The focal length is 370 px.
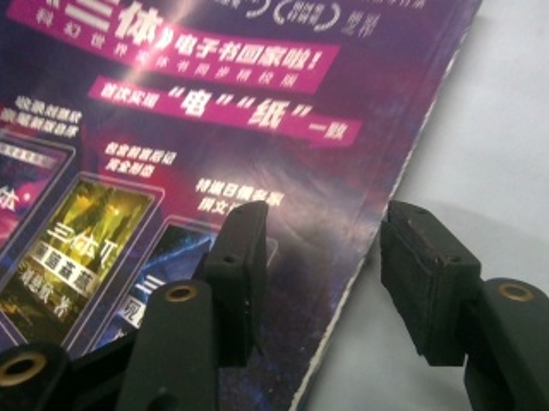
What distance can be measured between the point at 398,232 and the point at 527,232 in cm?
5.5

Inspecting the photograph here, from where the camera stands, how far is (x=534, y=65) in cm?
12.8

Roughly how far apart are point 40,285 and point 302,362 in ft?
0.340

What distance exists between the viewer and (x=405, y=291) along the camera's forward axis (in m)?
0.080

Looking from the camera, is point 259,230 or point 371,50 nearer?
point 259,230

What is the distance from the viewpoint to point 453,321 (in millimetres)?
69

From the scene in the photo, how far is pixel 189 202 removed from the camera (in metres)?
0.135

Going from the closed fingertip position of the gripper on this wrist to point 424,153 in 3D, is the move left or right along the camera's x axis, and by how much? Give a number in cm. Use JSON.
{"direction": "right", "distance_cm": 3.8}

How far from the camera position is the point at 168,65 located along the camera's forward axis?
15.8 centimetres

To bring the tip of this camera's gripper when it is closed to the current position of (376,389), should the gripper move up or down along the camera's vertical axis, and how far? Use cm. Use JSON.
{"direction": "down", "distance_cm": 4.6}

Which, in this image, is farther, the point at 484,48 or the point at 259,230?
the point at 484,48

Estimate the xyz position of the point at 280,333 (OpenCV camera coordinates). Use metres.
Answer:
(0.002, 0.032, 0.093)

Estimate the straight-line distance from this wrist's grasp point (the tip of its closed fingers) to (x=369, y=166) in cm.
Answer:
2.8

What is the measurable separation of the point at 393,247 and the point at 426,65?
3.16 inches

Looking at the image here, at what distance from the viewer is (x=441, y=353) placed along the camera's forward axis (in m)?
0.071

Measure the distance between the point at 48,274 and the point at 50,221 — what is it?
0.070 ft

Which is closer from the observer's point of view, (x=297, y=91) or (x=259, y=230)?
(x=259, y=230)

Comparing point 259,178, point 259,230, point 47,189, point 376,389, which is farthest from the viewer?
point 47,189

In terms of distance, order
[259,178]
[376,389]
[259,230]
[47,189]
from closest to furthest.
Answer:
[259,230], [376,389], [259,178], [47,189]

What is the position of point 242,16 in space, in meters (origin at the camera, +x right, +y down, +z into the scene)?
(-0.013, -0.079, 0.156)

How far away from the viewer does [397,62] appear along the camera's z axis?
0.441ft

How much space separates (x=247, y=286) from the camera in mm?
70

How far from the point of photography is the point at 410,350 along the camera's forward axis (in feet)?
0.349

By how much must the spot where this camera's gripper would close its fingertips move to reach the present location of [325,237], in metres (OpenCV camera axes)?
(0.002, 0.003, 0.006)

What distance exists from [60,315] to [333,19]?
0.148 m

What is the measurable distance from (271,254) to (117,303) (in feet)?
0.182

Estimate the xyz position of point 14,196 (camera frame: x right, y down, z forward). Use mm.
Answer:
(-105, -4, 155)
